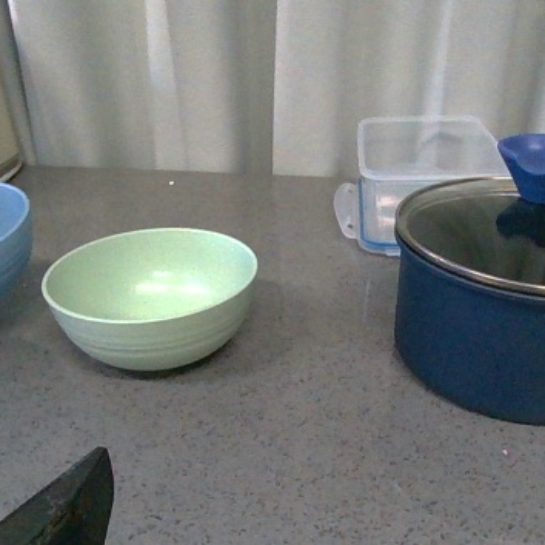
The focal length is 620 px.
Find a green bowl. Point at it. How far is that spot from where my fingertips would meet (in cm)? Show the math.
Where the fingertips would meet: pixel (350, 465), depth ≈ 10.0 cm
Green bowl: pixel (150, 300), depth ≈ 44.2 cm
Forward = object depth - fingertip depth = 44.2 - 10.0 = 34.2 cm
Right of the fingertips ≈ -11.7 cm
Down from the fingertips ≈ -4.2 cm
Straight-line distance = sqrt(forward^2 + right^2 + down^2) = sqrt(34.2^2 + (-11.7)^2 + (-4.2)^2) = 36.4 cm
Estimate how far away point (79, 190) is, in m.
0.70
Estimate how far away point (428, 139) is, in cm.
70.6
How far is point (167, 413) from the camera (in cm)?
35.6
